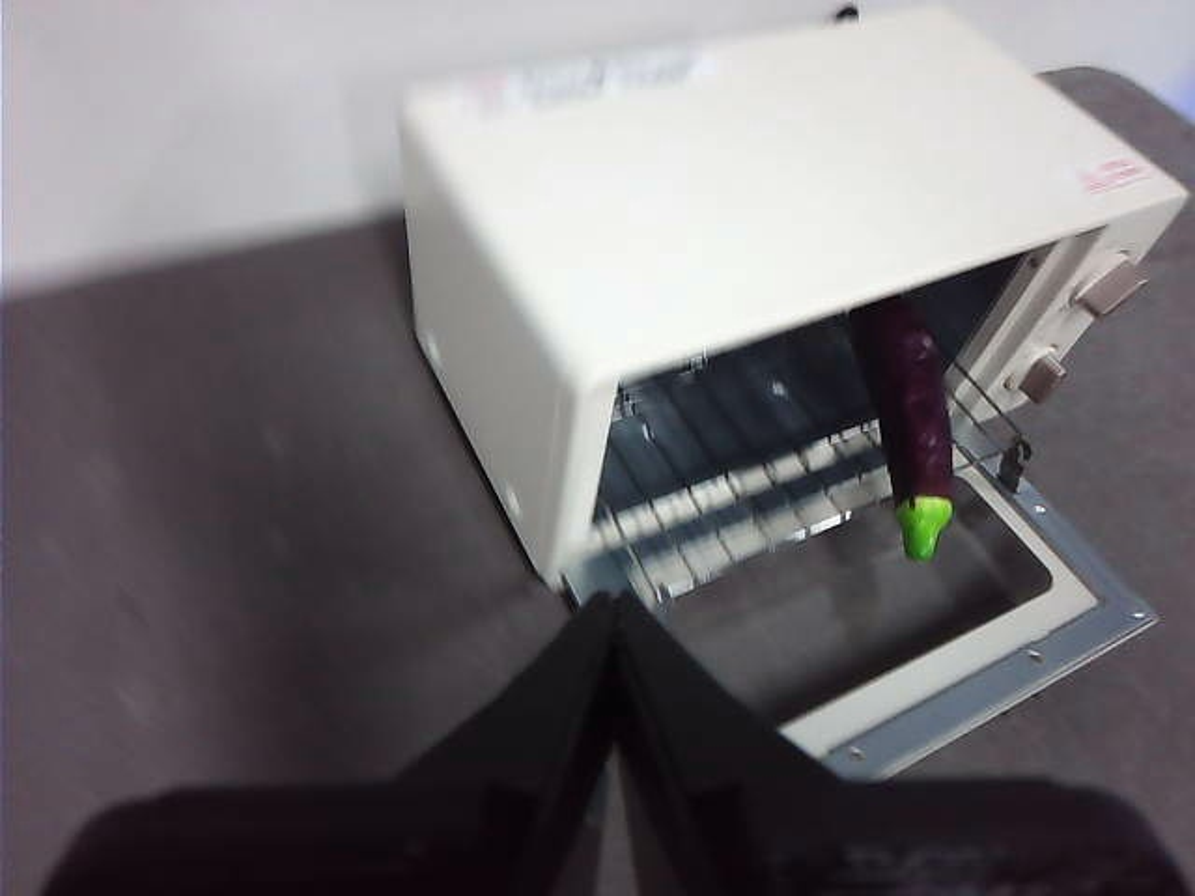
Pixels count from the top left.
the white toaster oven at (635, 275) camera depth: 35.2 cm
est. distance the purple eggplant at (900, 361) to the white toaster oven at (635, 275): 18.3 cm
